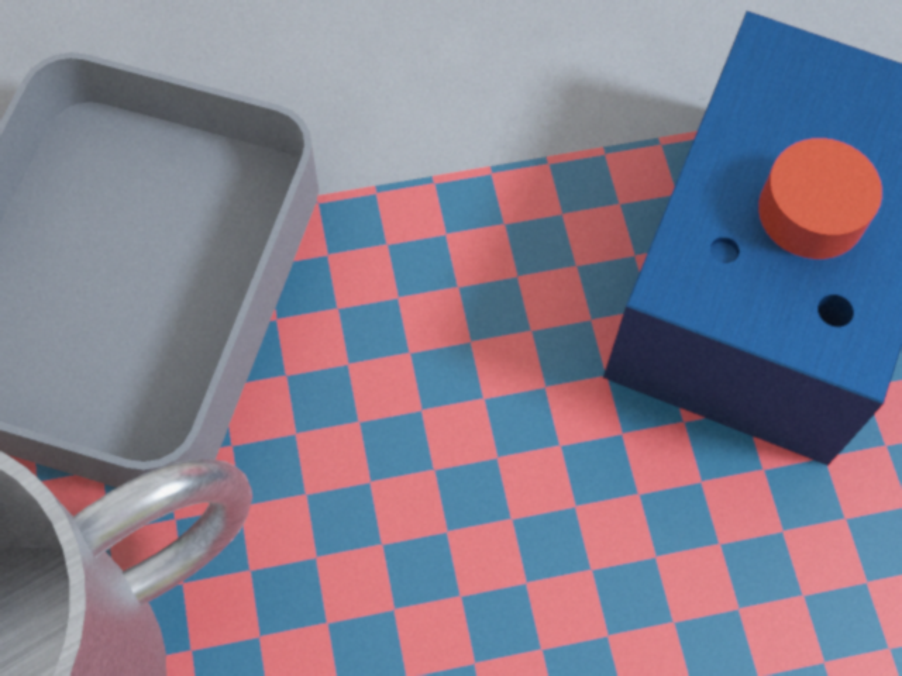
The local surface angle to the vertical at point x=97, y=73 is 0°.
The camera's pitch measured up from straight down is 24°.
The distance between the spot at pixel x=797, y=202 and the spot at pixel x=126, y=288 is 7 inches.
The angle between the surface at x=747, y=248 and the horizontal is 1°.
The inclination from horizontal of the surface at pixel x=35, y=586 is 0°.
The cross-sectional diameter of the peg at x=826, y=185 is 1 inch.
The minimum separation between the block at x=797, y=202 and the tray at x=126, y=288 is 4 inches.
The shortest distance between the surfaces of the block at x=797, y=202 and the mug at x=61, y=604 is 4 inches.
